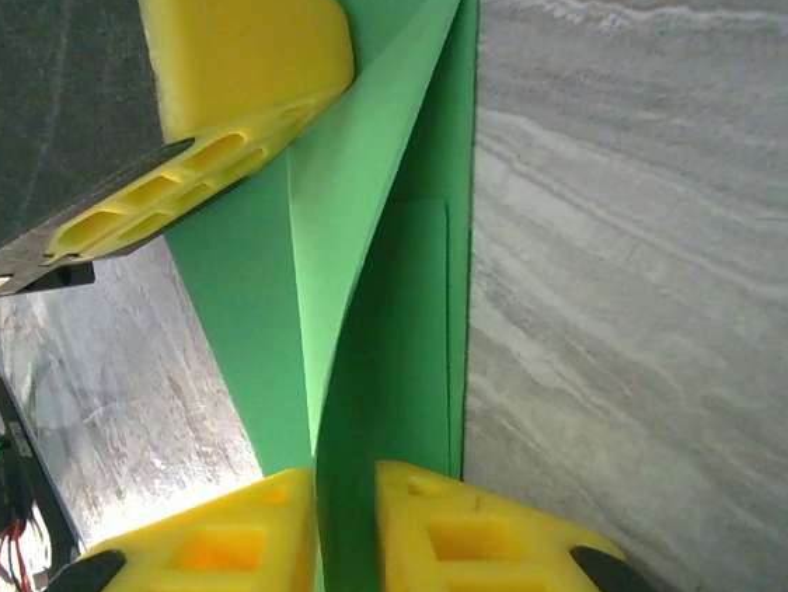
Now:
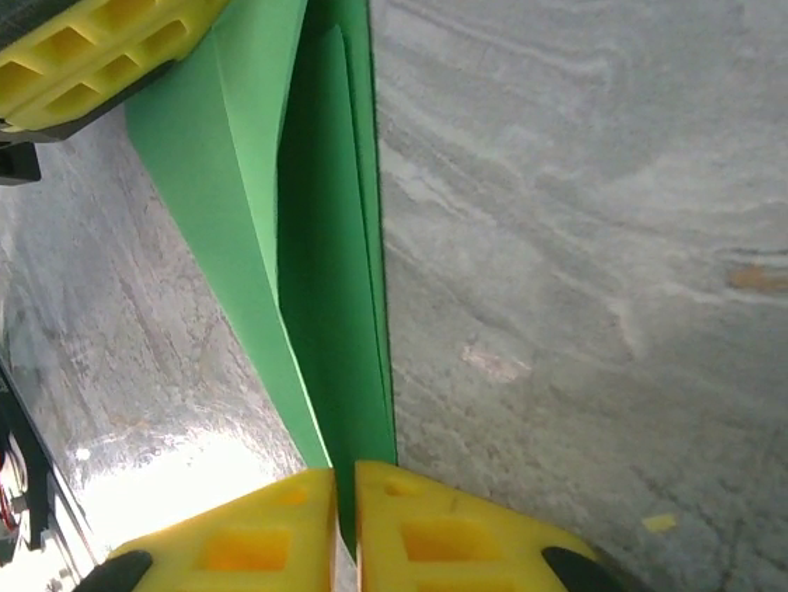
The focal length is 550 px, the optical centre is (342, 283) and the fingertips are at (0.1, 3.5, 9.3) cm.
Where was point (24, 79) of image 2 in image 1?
[106, 221]
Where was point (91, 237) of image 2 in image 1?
[136, 327]
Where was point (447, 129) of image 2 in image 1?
[585, 318]
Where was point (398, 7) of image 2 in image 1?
[523, 177]
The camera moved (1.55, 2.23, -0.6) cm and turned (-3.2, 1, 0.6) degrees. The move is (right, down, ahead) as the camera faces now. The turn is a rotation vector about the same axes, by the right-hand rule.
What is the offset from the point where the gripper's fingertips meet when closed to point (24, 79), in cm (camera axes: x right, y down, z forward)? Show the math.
Same point in image 1: (106, 221)
Lens distortion: small
Without the rotation = (106, 221) rotated by (3.2, -1, -0.6) degrees = (92, 192)
Disparity in y = 192 − 79 = 113 px
Pixels from centre = 192 − 283 = -91 px
Depth = (focal length × move down − pixels from centre × move ahead) ÷ disparity = (550 × 2.23 − (-91) × (-0.6)) ÷ 113 = (1226.5 − 54.6) ÷ 113 = 1171.9 ÷ 113 = 10.4 cm
Right of the camera = (x − centre x) × depth ÷ focal length = (24 − 342) × 10.4 ÷ 550 = -6.0 cm
Down from the camera = (y − centre y) × depth ÷ focal length = (79 − 283) × 10.4 ÷ 550 = -3.9 cm
From the fingertips = (right, down, depth) − fingertips = (-6.0, -3.9, 10.4) − (0.1, 3.5, 9.3) = (-6.1, -7.4, 1.1) cm
Between the fingers? no
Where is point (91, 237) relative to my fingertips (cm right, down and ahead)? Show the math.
Same point in image 1: (136, 327)
Lens distortion: small
Without the rotation = (136, 327) rotated by (3.2, -1, -0.6) degrees = (126, 299)
Disparity in y = 299 − 237 = 62 px
Pixels from centre = 299 − 283 = 16 px
Depth = (focal length × move down − pixels from centre × move ahead) ÷ disparity = (550 × 2.23 − 16 × (-0.6)) ÷ 62 = (1226.5 − (-9.6)) ÷ 62 = 1236.1 ÷ 62 = 19.9 cm
Right of the camera = (x − centre x) × depth ÷ focal length = (91 − 342) × 19.9 ÷ 550 = -9.1 cm
Down from the camera = (y − centre y) × depth ÷ focal length = (237 − 283) × 19.9 ÷ 550 = -1.7 cm
From the fingertips = (right, down, depth) − fingertips = (-9.1, -1.7, 19.9) − (0.1, 3.5, 9.3) = (-9.2, -5.2, 10.6) cm
Between the fingers? no
